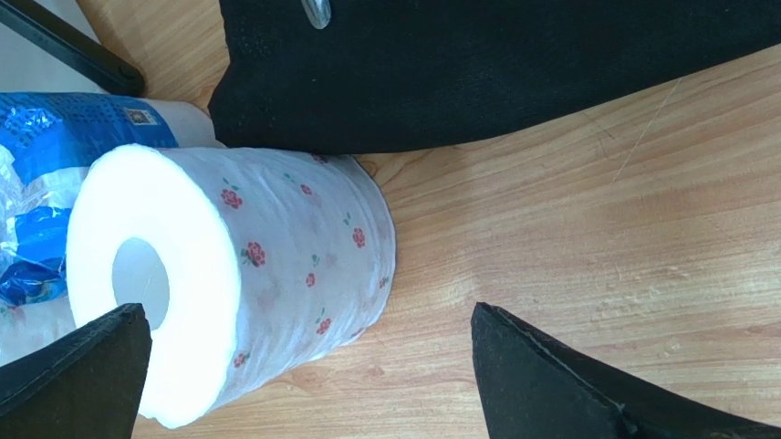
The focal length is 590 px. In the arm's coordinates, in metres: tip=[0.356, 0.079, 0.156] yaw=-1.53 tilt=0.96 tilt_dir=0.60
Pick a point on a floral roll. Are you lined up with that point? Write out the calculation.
Floral roll: pixel (282, 263)
Where the gripper would land, going straight down: (502, 255)
Error right in the image: about -0.052 m
Error up in the image: about 0.003 m
Image right, in the arm's axes = (cos(yaw), sin(yaw)) = (cos(-1.53), sin(-1.53)) = (0.041, -0.999)
Image up, in the arm's axes = (-sin(yaw), cos(yaw)) = (0.999, 0.041)
Move = error right * image right + error up * image up = -0.052 * (0.041, -0.999) + 0.003 * (0.999, 0.041) = (0.001, 0.052) m
Goal = tip + move = (0.356, 0.079) + (0.001, 0.052) = (0.357, 0.131) m
Length of the move = sqrt(0.001^2 + 0.052^2) = 0.052 m
Lined up (within 0.02 m)? 0.052 >= 0.02, so no
